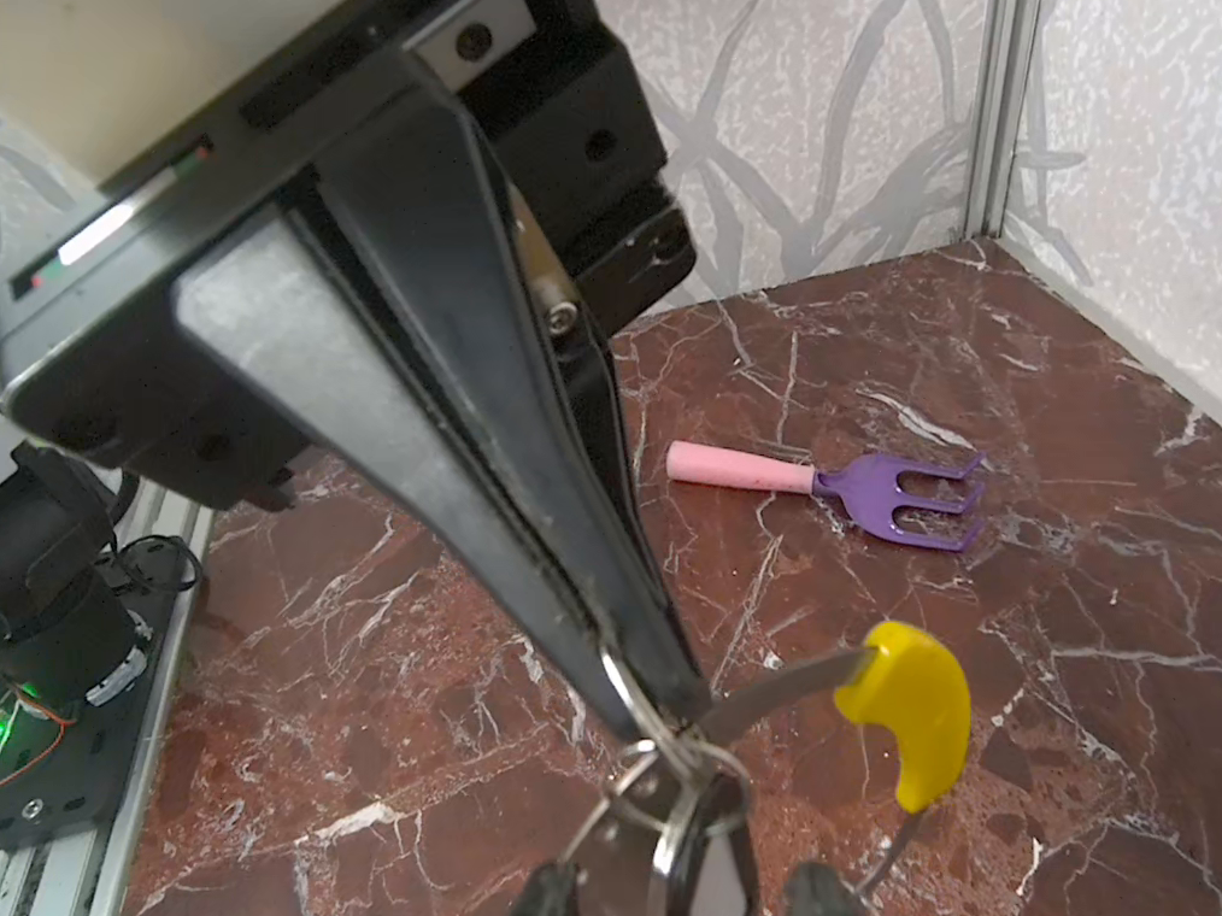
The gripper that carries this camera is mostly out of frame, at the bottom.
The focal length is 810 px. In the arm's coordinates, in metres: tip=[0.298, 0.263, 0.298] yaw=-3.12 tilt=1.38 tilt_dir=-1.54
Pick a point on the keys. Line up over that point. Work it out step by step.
Keys: at (715, 914)
Spot straight below the gripper: (662, 899)
Gap right in the image ≈ 0.006 m
Gap up in the image ≈ 0.002 m
Image right, in the arm's axes = (cos(yaw), sin(yaw)) = (cos(-3.12), sin(-3.12)) = (-1.000, -0.022)
Image up, in the arm's axes = (-sin(yaw), cos(yaw)) = (0.022, -1.000)
Move = gap right × image right + gap up × image up = 0.006 × (-1.000, -0.022) + 0.002 × (0.022, -1.000) = (-0.006, -0.002) m
Goal = tip + move = (0.298, 0.263) + (-0.006, -0.002) = (0.292, 0.261) m
Distance to move = √((-0.006)² + (-0.002)²) = 0.006 m
Lined up before moving (within 0.02 m)? 0.006 < 0.02, so yes
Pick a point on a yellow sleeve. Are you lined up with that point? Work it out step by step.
Yellow sleeve: at (916, 706)
Spot straight below the gripper: (662, 899)
Gap right in the image ≈ 0.041 m
Gap up in the image ≈ 0.038 m
Image right, in the arm's axes = (cos(yaw), sin(yaw)) = (cos(-3.12), sin(-3.12)) = (-1.000, -0.022)
Image up, in the arm's axes = (-sin(yaw), cos(yaw)) = (0.022, -1.000)
Move = gap right × image right + gap up × image up = 0.041 × (-1.000, -0.022) + 0.038 × (0.022, -1.000) = (-0.040, -0.039) m
Goal = tip + move = (0.298, 0.263) + (-0.040, -0.039) = (0.258, 0.224) m
Distance to move = √((-0.040)² + (-0.039)²) = 0.056 m
Lined up (within 0.02 m)? 0.056 ≥ 0.02, so no
